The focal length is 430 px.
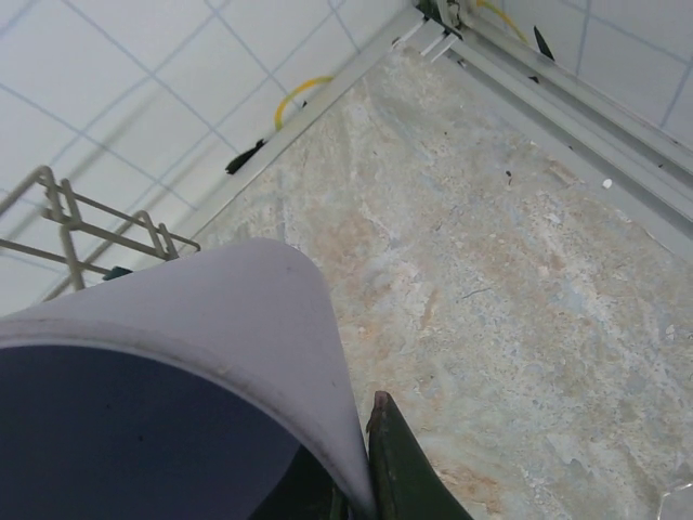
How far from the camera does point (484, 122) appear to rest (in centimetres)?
31.6

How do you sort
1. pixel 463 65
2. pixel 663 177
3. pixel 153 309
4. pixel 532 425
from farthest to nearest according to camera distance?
pixel 463 65
pixel 663 177
pixel 532 425
pixel 153 309

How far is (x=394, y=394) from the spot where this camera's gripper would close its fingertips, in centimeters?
20.0

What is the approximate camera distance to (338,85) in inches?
15.77

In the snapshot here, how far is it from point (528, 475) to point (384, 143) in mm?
254

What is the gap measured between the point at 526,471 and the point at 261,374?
0.238 m

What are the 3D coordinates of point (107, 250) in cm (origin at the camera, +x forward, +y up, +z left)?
(42.1, 1.0, 24.3)

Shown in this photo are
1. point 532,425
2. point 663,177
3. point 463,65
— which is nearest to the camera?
point 532,425

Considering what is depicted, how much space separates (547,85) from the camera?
1.087 feet

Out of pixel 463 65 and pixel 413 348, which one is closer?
pixel 413 348

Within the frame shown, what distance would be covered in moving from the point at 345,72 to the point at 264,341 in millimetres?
385

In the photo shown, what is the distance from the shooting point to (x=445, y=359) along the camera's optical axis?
0.278 metres

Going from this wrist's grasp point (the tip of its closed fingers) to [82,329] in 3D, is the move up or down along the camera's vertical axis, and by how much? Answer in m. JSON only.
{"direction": "up", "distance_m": 0.026}

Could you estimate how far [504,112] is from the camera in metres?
0.314

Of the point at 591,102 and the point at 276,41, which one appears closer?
the point at 591,102

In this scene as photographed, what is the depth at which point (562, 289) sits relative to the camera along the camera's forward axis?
0.856ft

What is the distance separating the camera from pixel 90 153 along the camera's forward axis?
344mm

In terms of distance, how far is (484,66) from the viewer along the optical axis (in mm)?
335

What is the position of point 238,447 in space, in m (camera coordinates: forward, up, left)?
(0.123, -0.055, 0.033)

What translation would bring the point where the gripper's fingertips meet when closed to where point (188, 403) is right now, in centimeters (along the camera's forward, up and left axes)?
(3.0, -0.8, 5.0)

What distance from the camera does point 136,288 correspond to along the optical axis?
0.234 ft

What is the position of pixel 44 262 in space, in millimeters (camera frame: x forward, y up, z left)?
(392, -2, 286)

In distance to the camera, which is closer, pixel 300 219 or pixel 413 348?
pixel 413 348

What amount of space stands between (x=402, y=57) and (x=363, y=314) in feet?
0.733

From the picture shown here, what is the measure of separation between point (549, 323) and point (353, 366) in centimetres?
13.3

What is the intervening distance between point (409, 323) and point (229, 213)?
0.669ft

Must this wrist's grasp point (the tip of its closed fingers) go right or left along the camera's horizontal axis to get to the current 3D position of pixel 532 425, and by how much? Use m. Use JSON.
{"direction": "right", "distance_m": 0.105}
